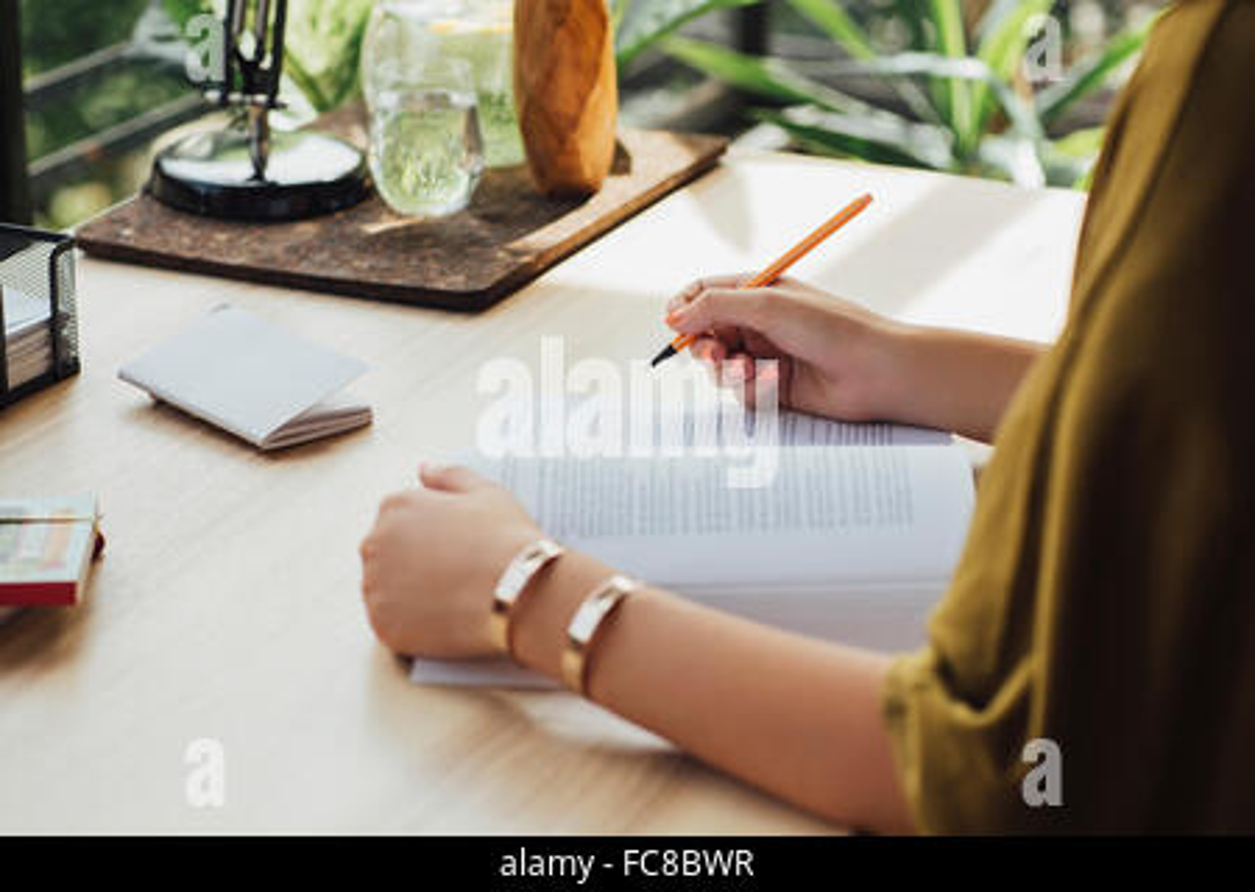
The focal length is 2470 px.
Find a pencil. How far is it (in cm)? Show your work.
Position in the image: (779, 266)
Edges: (651, 363), (868, 196)
Size in the image = √((868 - 651)² + (363 - 196)²) = 274 px
Physical size ≈ 15.6 cm
Distance from the camera = focal length × physical size / size in the image = 2470 × 15.6 / 274 = 140.6 cm
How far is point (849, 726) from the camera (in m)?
1.064
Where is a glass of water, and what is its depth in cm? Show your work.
Position in the image: (425, 132)
Edges: (416, 54), (433, 216)
Size in the image = √((433 - 416)² + (216 - 54)²) = 163 px
Physical size ≈ 10.6 cm
Distance from the camera = focal length × physical size / size in the image = 2470 × 10.6 / 163 = 160.6 cm
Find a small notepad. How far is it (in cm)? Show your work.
Position in the image: (252, 380)
Edges: (124, 366), (369, 408)
Size in the image = √((369 - 124)² + (408 - 366)²) = 249 px
Physical size ≈ 13.9 cm
Distance from the camera = focal length × physical size / size in the image = 2470 × 13.9 / 249 = 137.9 cm
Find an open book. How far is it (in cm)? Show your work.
Position in the image: (768, 533)
Edges: (416, 662), (969, 517)
Size in the image = √((969 - 416)² + (662 - 517)²) = 572 px
Physical size ≈ 27.1 cm
Distance from the camera = focal length × physical size / size in the image = 2470 × 27.1 / 572 = 117.0 cm
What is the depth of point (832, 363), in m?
1.339
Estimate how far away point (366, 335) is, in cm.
149.0
